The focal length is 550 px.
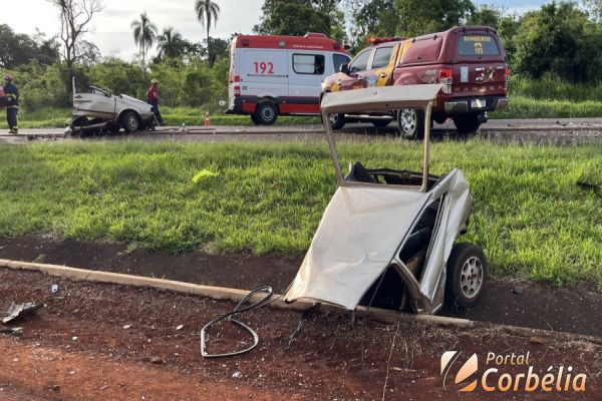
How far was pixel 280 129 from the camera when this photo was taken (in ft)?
49.9

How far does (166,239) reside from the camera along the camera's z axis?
6.30 m

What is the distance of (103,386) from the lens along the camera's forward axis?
142 inches

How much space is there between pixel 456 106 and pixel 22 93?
85.9 feet

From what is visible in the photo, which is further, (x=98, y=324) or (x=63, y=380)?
(x=98, y=324)

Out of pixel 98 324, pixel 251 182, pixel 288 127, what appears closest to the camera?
pixel 98 324

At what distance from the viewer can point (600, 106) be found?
17.7 metres

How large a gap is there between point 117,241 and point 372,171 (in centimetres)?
334

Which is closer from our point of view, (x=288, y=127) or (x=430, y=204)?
(x=430, y=204)

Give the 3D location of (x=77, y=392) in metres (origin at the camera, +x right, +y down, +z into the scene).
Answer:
(-1.42, 1.23, 3.52)

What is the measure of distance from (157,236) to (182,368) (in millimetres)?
2747

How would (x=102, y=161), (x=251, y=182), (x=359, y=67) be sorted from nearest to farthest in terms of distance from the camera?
(x=251, y=182) < (x=102, y=161) < (x=359, y=67)

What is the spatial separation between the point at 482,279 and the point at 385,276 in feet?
2.74

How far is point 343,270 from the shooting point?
3783mm

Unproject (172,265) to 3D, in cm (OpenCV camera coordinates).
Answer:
(-138, 69, 590)

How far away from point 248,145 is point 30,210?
138 inches

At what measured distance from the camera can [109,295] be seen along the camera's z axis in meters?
5.30

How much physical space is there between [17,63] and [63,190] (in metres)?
58.2

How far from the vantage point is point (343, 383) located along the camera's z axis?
3.51 m

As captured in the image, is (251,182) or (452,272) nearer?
(452,272)

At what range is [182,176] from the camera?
317 inches

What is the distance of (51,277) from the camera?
5797 mm

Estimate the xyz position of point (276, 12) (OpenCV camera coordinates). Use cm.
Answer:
(-142, -1086, 3191)
